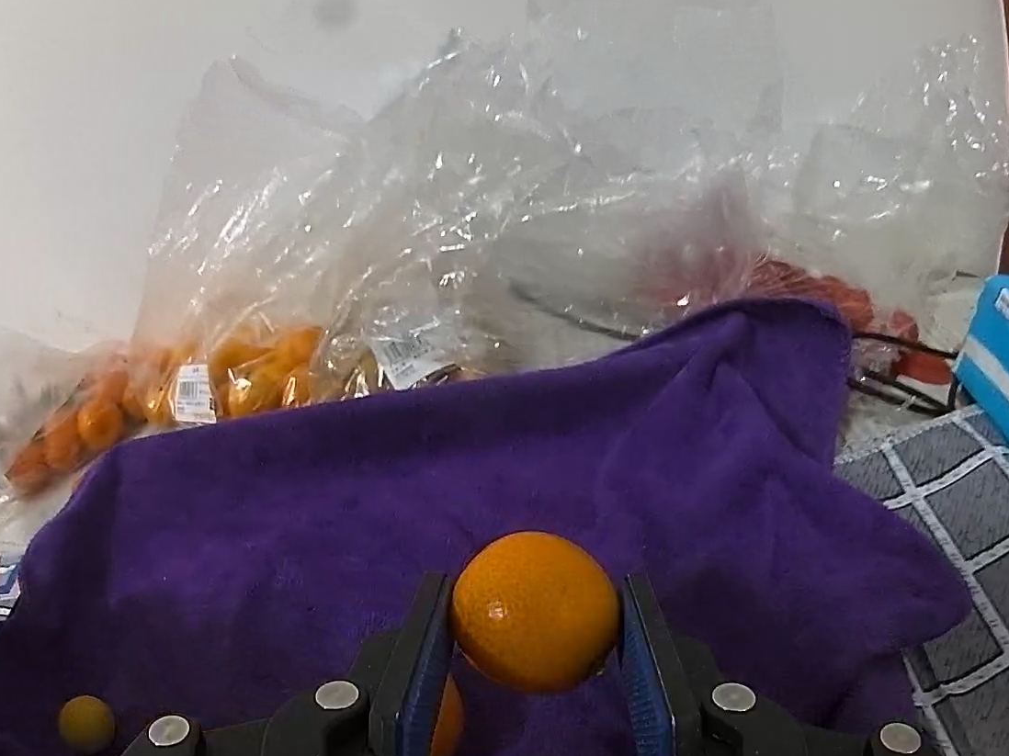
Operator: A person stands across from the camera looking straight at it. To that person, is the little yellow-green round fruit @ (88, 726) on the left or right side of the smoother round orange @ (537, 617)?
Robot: right
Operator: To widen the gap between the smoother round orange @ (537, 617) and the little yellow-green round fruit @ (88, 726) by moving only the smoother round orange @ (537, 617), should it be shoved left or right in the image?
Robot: right
